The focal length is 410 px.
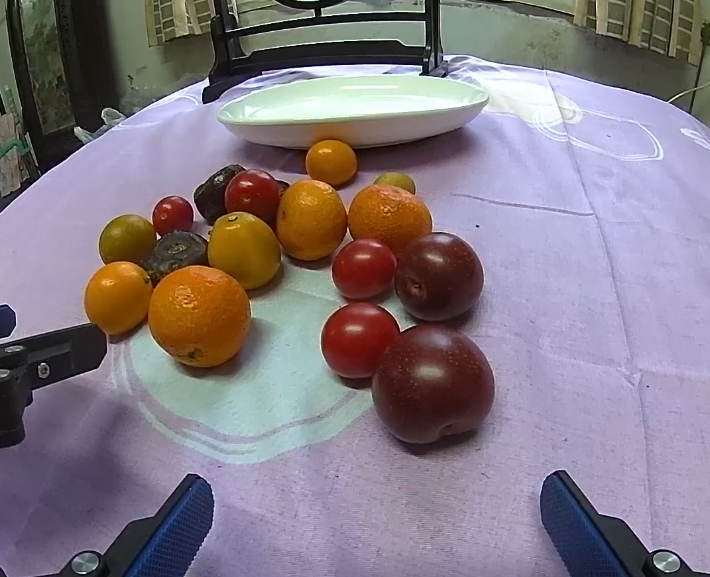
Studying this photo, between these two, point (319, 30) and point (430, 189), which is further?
point (319, 30)

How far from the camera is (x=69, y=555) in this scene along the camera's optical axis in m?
0.105

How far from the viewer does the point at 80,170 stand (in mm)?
417

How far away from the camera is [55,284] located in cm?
24.5

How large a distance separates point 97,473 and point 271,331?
4.03 inches

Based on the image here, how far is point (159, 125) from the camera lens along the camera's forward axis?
1.596 ft

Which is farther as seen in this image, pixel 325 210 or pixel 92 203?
pixel 92 203

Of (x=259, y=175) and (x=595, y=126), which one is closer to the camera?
(x=259, y=175)

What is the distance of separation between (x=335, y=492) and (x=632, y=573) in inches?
3.82

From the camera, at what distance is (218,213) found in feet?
0.860

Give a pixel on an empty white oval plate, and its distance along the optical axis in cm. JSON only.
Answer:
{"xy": [443, 115], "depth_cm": 28.3}

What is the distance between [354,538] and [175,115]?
22.73 inches

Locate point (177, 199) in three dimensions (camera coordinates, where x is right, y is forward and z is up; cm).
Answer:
(-11.7, 25.2, 6.3)

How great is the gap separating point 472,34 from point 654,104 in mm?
673

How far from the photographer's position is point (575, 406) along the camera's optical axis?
0.139 m

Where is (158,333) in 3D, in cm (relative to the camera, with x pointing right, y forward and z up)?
(-8.2, 15.6, -1.6)

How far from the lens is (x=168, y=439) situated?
145 millimetres

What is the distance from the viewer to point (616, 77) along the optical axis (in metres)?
0.864
